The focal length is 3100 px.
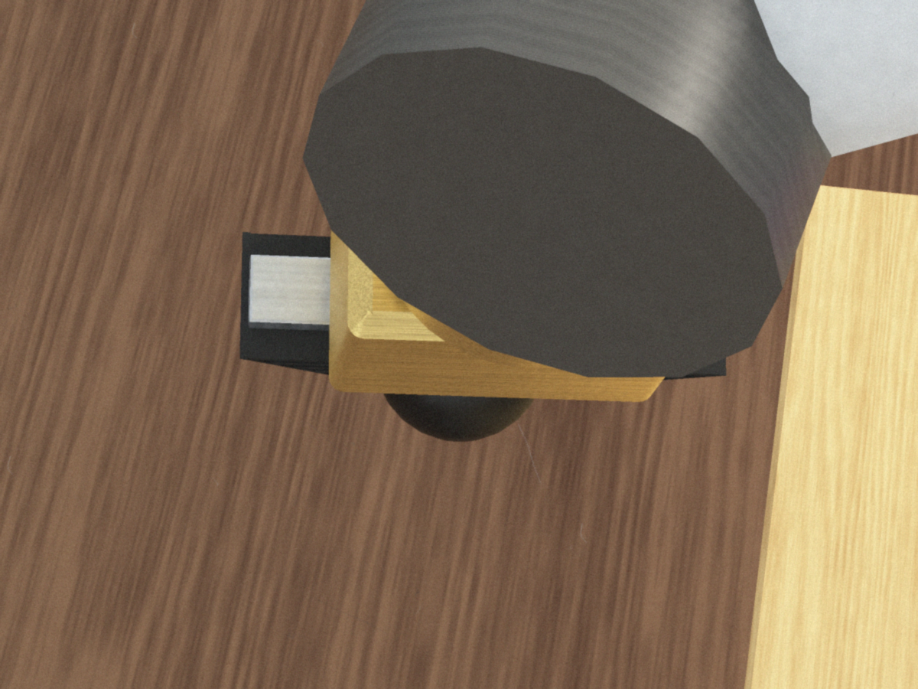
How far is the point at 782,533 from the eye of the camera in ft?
2.95

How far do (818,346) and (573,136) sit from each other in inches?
18.77

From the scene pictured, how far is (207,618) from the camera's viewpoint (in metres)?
1.73

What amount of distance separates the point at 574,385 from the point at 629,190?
0.18 metres

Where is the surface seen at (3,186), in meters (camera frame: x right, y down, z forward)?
(-0.281, -0.097, 1.913)

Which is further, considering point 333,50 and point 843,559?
point 333,50

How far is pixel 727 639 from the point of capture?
1712mm

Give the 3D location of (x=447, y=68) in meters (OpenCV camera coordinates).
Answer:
(-0.002, -0.041, 0.466)

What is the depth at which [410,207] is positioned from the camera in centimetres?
49.8

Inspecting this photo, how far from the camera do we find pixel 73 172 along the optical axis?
6.290ft

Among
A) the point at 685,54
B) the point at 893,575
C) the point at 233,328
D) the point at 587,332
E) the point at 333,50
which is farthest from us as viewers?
the point at 333,50

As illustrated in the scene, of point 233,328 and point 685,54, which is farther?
point 233,328

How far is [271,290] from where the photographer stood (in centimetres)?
66.3

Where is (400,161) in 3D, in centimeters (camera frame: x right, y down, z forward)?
(-0.9, -2.9, 48.9)

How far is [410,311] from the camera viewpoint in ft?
2.00

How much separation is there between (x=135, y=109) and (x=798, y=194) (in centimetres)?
149.0

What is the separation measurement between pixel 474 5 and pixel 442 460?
1.32 m

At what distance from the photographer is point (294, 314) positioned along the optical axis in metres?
0.66

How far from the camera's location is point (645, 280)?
1.614ft

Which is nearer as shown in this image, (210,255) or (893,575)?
(893,575)

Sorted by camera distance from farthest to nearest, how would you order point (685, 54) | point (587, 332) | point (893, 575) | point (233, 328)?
point (233, 328)
point (893, 575)
point (587, 332)
point (685, 54)

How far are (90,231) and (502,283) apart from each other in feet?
4.61

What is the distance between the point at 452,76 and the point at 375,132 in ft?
0.07
